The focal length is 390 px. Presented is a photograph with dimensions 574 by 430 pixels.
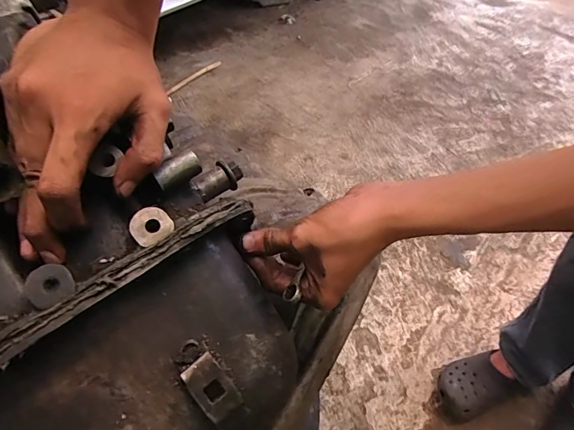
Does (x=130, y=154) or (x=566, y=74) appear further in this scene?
(x=566, y=74)

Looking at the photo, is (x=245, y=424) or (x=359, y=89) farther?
(x=359, y=89)

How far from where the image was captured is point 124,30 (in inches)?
9.46

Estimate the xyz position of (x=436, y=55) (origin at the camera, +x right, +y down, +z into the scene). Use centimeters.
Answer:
(71.2, -76.0, 185.8)

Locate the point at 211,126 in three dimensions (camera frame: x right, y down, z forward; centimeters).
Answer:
(-30.3, -35.8, 157.7)

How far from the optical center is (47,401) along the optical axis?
21.5 cm

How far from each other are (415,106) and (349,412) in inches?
46.87

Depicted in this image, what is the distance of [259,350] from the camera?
0.251 metres

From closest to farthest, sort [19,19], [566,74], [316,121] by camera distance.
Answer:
[19,19], [316,121], [566,74]

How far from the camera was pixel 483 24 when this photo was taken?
202.7 cm

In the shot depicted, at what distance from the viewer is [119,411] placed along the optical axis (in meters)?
0.223

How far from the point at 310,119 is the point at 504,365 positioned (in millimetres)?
1083

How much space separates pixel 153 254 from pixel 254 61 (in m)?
1.804

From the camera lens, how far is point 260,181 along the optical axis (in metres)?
0.522

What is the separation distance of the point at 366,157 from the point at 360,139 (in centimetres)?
11.1

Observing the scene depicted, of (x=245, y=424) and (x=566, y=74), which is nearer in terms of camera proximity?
(x=245, y=424)

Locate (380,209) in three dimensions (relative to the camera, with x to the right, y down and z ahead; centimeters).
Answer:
(6.5, -0.4, 27.0)

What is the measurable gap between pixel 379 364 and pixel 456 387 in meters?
0.180

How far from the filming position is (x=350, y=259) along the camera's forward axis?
271mm

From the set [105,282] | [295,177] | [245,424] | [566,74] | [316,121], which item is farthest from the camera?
[566,74]

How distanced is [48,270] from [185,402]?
0.109 m

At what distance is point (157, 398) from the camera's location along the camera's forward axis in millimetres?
229

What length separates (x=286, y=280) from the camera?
0.308 meters
